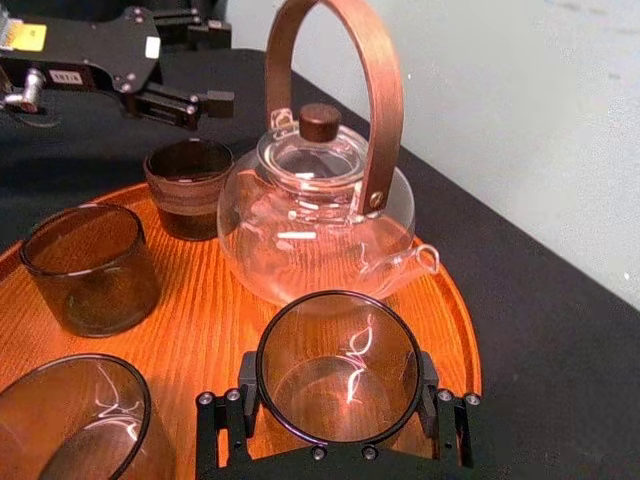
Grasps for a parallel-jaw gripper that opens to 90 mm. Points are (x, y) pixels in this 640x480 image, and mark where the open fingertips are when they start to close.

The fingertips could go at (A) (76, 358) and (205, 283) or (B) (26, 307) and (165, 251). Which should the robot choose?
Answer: B

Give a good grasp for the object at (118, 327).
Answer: [[18, 299], [166, 248]]

